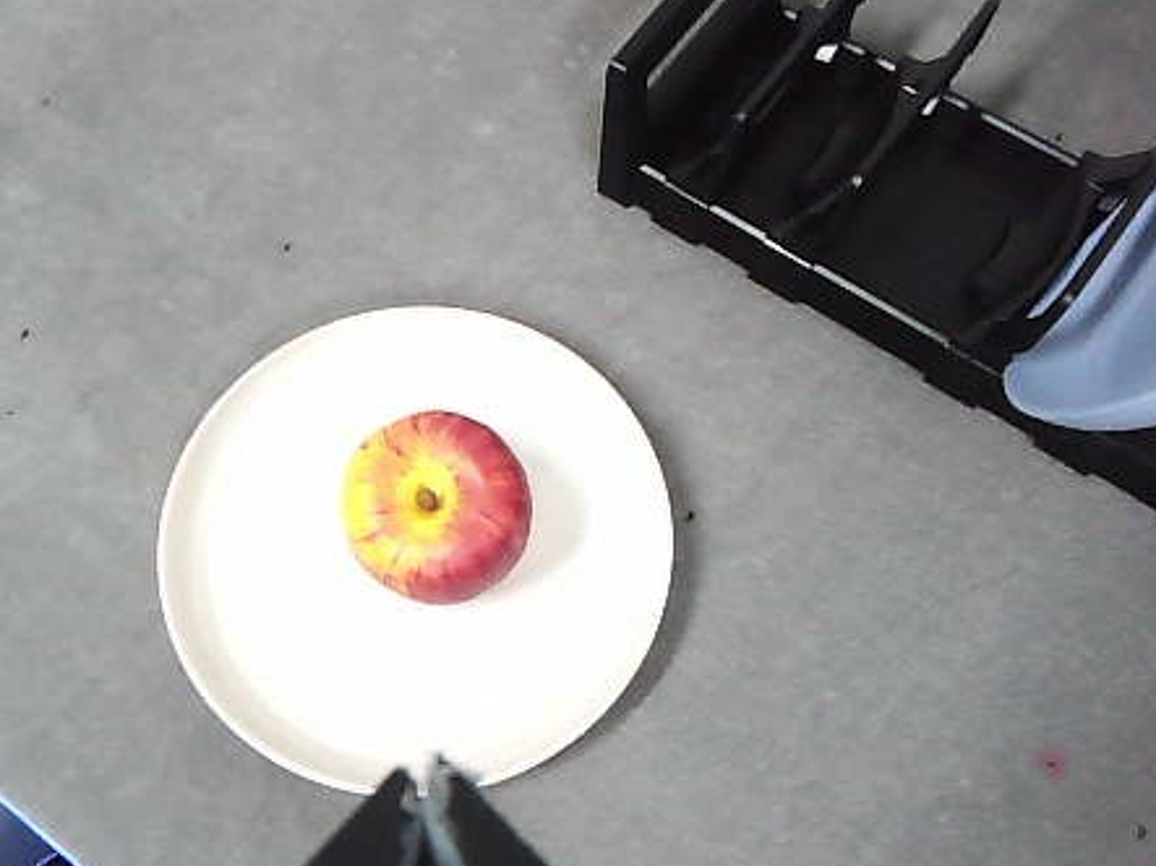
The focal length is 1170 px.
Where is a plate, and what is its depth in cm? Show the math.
Position in the image: (350, 682)
Opposite edges: (157, 568), (669, 527)
Span in the image = √((669 − 157)² + (568 − 527)²) = 514 px
True span ≈ 20.0 cm
Depth = focal length × true span ÷ span in the image = 1170 × 20.0 ÷ 514 = 45.5 cm
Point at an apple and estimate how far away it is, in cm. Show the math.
Position in the image: (437, 504)
Opposite edges: (394, 423), (479, 593)
Span in the image = √((479 − 394)² + (593 − 423)²) = 190 px
True span ≈ 7.0 cm
Depth = focal length × true span ÷ span in the image = 1170 × 7.0 ÷ 190 = 43.1 cm
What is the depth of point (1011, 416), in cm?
47.0
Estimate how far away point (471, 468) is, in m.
0.421
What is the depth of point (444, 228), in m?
0.525
